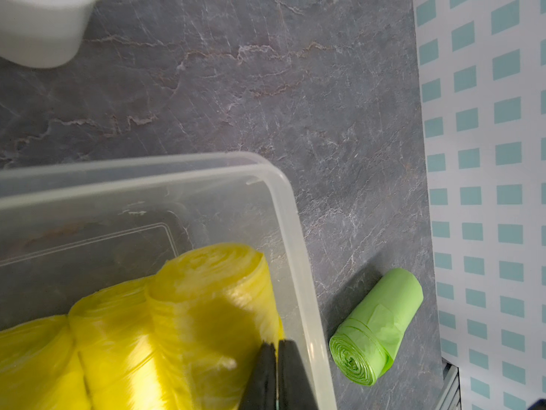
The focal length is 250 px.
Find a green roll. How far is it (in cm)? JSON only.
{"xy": [364, 343], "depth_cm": 22.8}
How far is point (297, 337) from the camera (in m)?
0.221
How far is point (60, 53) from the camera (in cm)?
11.0
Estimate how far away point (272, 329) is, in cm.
9.4
